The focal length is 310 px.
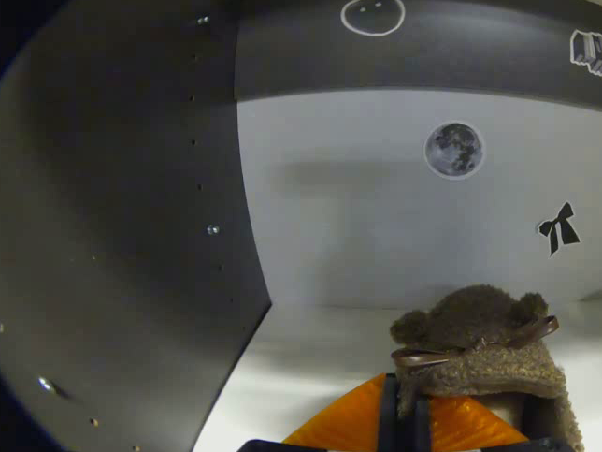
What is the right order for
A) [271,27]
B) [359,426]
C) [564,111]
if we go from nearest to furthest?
[359,426]
[564,111]
[271,27]

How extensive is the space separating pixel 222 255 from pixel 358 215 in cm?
10.7

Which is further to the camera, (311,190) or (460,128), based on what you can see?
(311,190)

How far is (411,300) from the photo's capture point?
234mm

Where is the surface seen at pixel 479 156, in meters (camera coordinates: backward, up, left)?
(-0.169, 0.055, -0.116)

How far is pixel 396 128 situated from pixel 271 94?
0.096m

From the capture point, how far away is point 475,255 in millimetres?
198

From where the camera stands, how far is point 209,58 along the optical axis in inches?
6.77

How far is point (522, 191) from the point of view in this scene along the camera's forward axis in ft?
0.545

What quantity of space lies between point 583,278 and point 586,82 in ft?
0.636

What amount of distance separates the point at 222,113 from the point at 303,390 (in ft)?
0.746

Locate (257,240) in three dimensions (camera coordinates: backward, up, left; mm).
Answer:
(-259, -14, 38)

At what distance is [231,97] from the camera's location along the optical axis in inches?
8.18

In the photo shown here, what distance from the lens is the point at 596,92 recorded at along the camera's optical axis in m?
0.112

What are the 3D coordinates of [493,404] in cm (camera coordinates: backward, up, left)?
(-8.7, -9.0, -7.4)

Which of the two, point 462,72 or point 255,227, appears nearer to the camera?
point 462,72

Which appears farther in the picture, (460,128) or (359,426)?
(460,128)

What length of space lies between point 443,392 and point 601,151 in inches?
8.57

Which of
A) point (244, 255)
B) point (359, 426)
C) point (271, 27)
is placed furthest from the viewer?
point (244, 255)

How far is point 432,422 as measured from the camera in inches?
2.99

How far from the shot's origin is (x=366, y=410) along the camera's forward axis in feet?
0.312

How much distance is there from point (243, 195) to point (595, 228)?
293 mm

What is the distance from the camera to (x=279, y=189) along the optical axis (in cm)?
23.0
